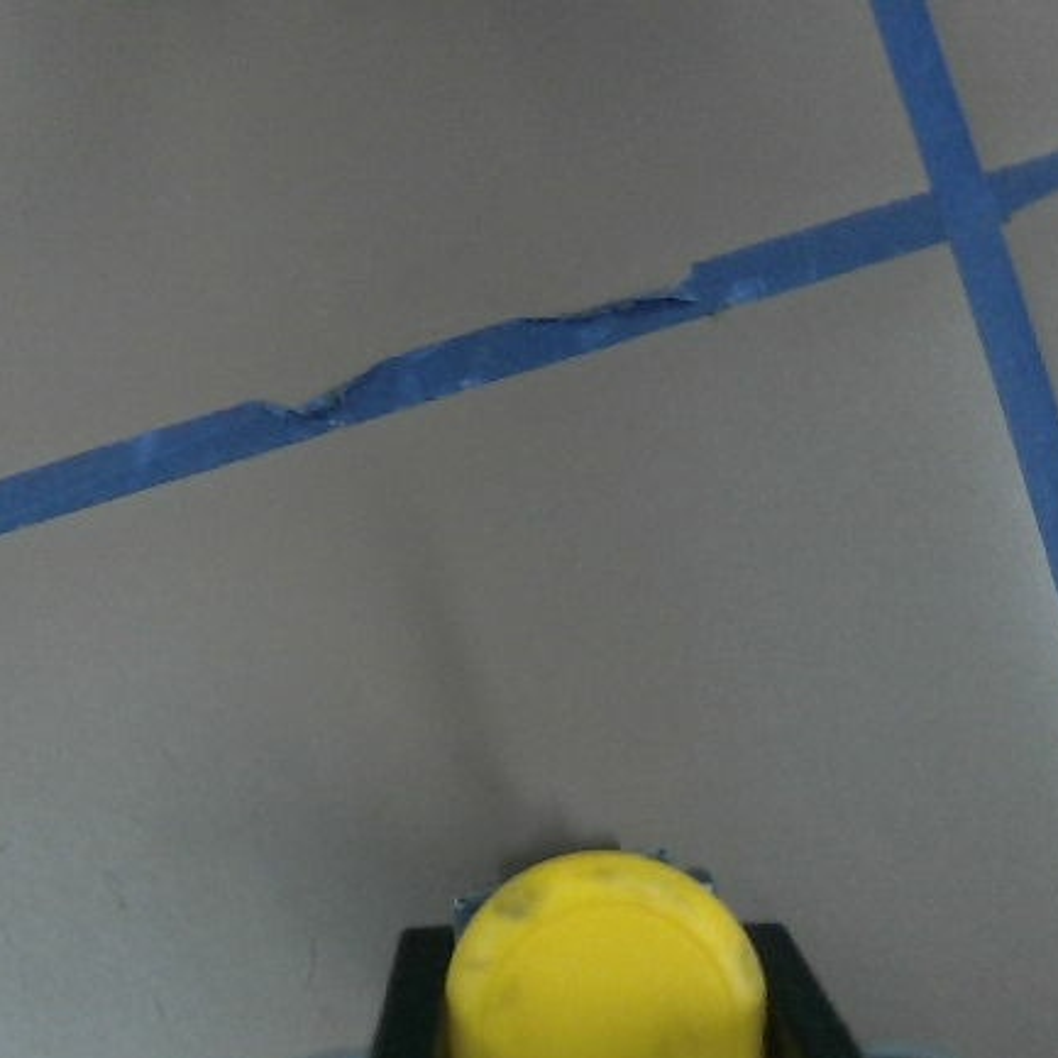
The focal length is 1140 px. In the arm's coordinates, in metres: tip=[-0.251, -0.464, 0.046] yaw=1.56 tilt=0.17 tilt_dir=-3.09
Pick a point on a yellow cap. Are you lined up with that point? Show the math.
Yellow cap: at (604, 978)
Where the gripper would land: (591, 995)
Offset right in the picture ≈ 0.000 m
Offset up in the picture ≈ 0.008 m
Picture right, in the arm's axes = (cos(yaw), sin(yaw)) = (cos(1.56), sin(1.56)) = (0.011, 1.000)
Picture up, in the arm's axes = (-sin(yaw), cos(yaw)) = (-1.000, 0.011)
Move = offset right × picture right + offset up × picture up = 0.000 × (0.011, 1.000) + 0.008 × (-1.000, 0.011) = (-0.008, 0.000) m
Target = tip + move = (-0.251, -0.464) + (-0.008, 0.000) = (-0.259, -0.464) m
Length of the move = √((-0.008)² + 0.000²) = 0.008 m
Lined up (within 0.02 m)? 0.008 < 0.02, so yes
